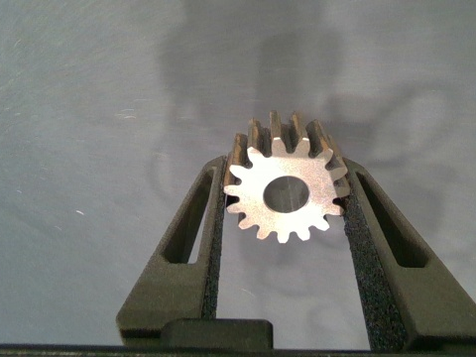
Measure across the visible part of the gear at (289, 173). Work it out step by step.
True span ~ 4.1 cm
Edges: (277, 234), (300, 123)
Apparent span = sqrt((300 - 277)**2 + (234 - 123)**2) = 113 px
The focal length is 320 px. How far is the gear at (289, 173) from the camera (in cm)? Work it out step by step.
Distance = focal length * true span / apparent span = 320 * 4.1 / 113 = 11.6 cm
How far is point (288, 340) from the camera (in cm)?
24.9
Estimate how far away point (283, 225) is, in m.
0.116
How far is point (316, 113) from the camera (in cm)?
15.9
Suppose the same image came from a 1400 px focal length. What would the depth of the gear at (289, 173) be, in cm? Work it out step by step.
Distance = focal length * true span / apparent span = 1400 * 4.1 / 113 = 50.8 cm
